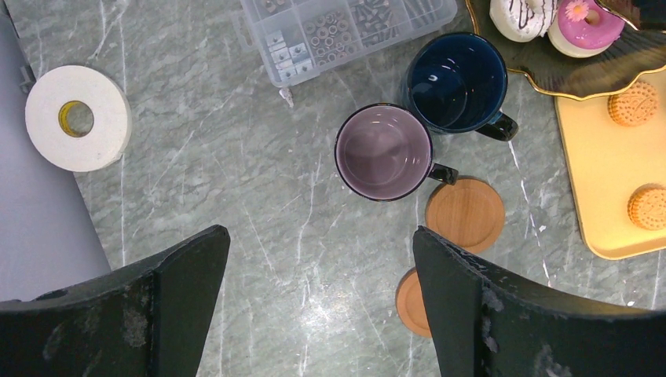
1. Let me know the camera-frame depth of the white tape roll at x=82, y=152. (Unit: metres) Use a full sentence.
In this image, the depth of the white tape roll at x=82, y=152 is roughly 0.393 metres.
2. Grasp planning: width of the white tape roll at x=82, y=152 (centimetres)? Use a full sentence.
The estimated width of the white tape roll at x=82, y=152 is 12.3 centimetres.
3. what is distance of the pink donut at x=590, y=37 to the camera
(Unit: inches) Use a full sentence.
The pink donut at x=590, y=37 sits 13.3 inches from the camera.
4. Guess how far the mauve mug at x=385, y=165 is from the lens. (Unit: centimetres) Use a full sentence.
Measured from the camera, the mauve mug at x=385, y=165 is 38.6 centimetres away.
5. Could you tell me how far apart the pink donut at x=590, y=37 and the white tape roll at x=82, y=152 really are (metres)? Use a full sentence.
Going straight from the pink donut at x=590, y=37 to the white tape roll at x=82, y=152 covers 0.567 metres.
